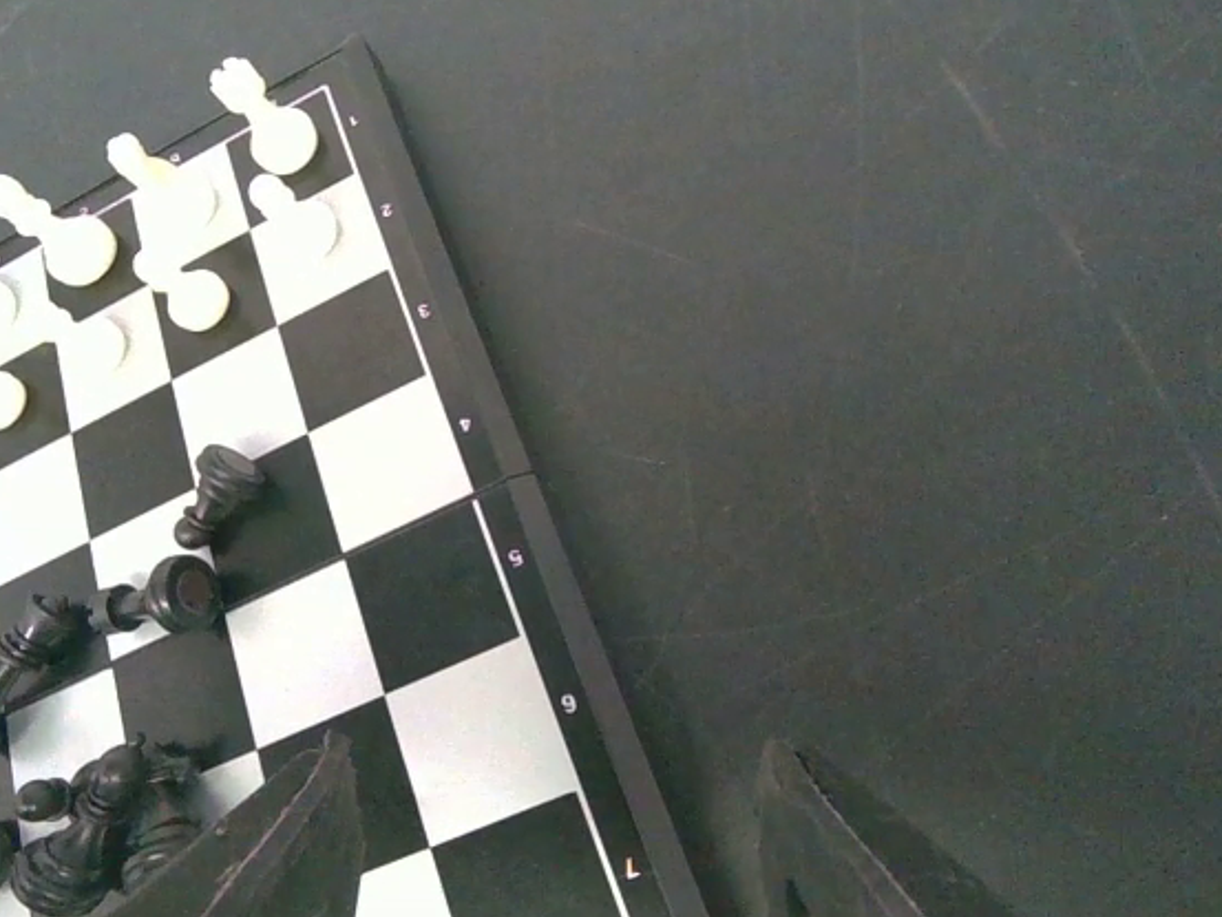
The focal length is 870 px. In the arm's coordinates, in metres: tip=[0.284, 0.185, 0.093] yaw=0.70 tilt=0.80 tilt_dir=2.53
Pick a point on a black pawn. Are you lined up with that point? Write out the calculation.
Black pawn: at (228, 480)
Going straight down, the gripper lands at: (655, 786)
Offset right in the image ≈ -0.090 m
Offset up in the image ≈ 0.064 m
Image right, in the arm's axes = (cos(yaw), sin(yaw)) = (cos(0.70), sin(0.70)) = (0.765, 0.644)
Image up, in the arm's axes = (-sin(yaw), cos(yaw)) = (-0.644, 0.765)
Move = offset right × image right + offset up × image up = -0.090 × (0.765, 0.644) + 0.064 × (-0.644, 0.765) = (-0.110, -0.009) m
Target = tip + move = (0.284, 0.185) + (-0.110, -0.009) = (0.174, 0.176) m
Length of the move = √((-0.110)² + (-0.009)²) = 0.110 m
Lined up (within 0.02 m)? 0.110 ≥ 0.02, so no
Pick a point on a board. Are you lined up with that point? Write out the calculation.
Board: at (405, 615)
Going straight down, the gripper lands at: (655, 786)
Offset right in the image ≈ -0.051 m
Offset up in the image ≈ 0.034 m
Image right, in the arm's axes = (cos(yaw), sin(yaw)) = (cos(0.70), sin(0.70)) = (0.765, 0.644)
Image up, in the arm's axes = (-sin(yaw), cos(yaw)) = (-0.644, 0.765)
Move = offset right × image right + offset up × image up = -0.051 × (0.765, 0.644) + 0.034 × (-0.644, 0.765) = (-0.061, -0.007) m
Target = tip + move = (0.284, 0.185) + (-0.061, -0.007) = (0.223, 0.178) m
Length of the move = √((-0.061)² + (-0.007)²) = 0.061 m
Lined up (within 0.02 m)? 0.061 ≥ 0.02, so no
